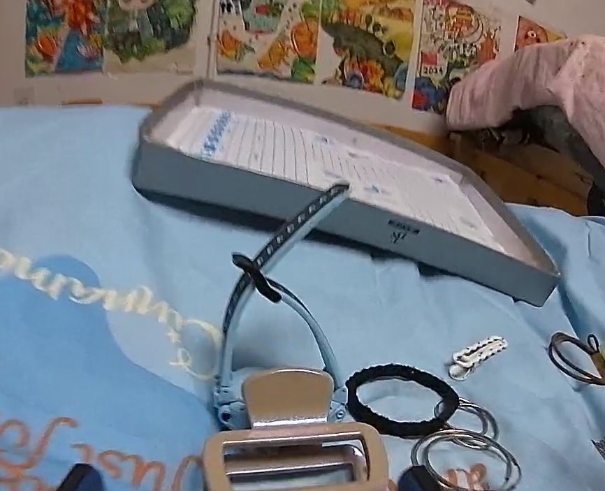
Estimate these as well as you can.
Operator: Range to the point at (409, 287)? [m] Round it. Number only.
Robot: 0.29
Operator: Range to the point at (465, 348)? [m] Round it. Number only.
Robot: 0.25
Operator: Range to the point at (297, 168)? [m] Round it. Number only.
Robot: 0.38
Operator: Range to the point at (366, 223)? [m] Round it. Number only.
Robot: 0.29
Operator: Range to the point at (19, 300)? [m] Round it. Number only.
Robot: 0.16
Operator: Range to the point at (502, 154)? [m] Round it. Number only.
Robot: 1.00
